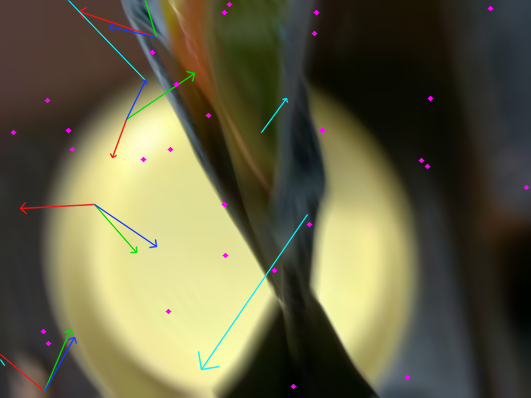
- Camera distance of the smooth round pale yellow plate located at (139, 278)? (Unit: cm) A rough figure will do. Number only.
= 19
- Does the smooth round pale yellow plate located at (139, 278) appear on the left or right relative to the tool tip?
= left
